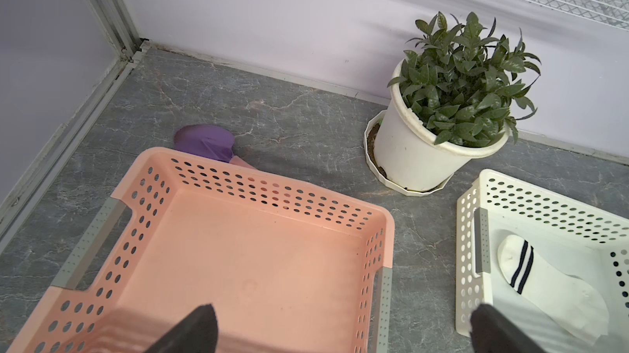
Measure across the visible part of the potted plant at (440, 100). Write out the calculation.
Real size ~ 16.9 cm
Opposite edges: (392, 79), (517, 133)
Apparent size = sqrt((517 - 392)**2 + (133 - 79)**2) = 136 px
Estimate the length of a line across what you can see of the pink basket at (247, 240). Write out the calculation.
Real size ~ 30.3 cm
Opposite edges: (59, 272), (389, 293)
Apparent size = sqrt((389 - 59)**2 + (293 - 272)**2) = 331 px
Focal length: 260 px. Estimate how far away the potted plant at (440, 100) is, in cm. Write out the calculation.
Distance = focal length * real size / apparent size = 260 * 16.9 / 136 = 32.3 cm
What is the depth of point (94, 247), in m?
0.246
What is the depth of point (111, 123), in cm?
39.0
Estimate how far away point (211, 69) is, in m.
0.475
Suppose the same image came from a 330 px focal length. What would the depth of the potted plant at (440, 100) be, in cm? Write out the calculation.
Distance = focal length * real size / apparent size = 330 * 16.9 / 136 = 41.0 cm
